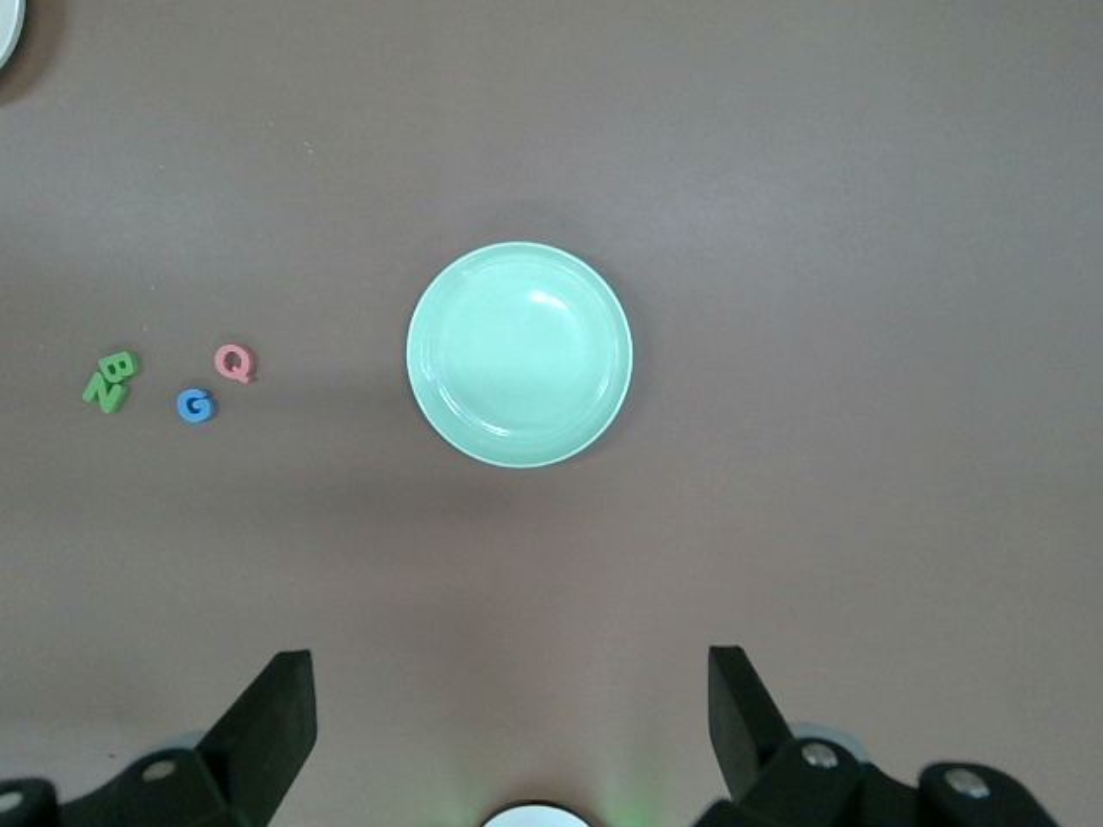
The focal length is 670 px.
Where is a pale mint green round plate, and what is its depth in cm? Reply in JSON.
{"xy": [519, 345], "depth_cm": 60.4}
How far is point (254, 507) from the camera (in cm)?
64.8
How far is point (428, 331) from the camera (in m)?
0.592
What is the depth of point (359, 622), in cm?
66.6
